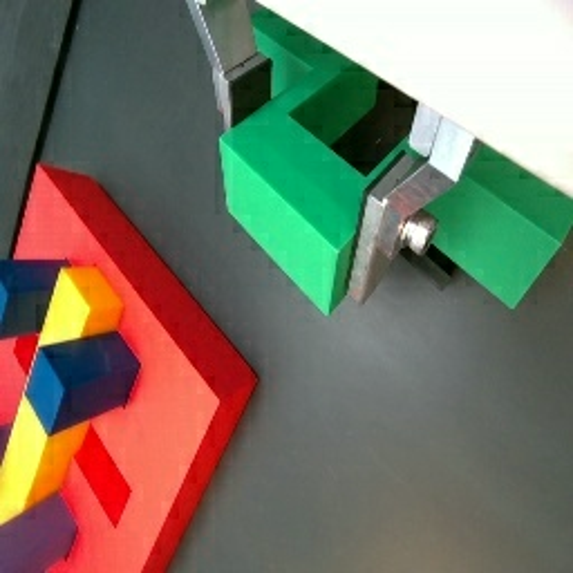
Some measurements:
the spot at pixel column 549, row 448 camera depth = 0.19 meters.
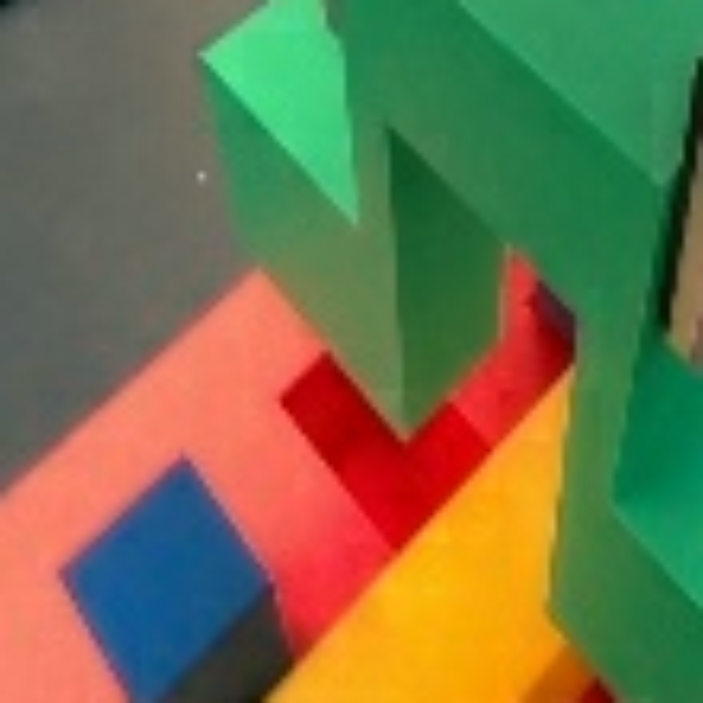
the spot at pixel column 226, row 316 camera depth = 0.30 meters.
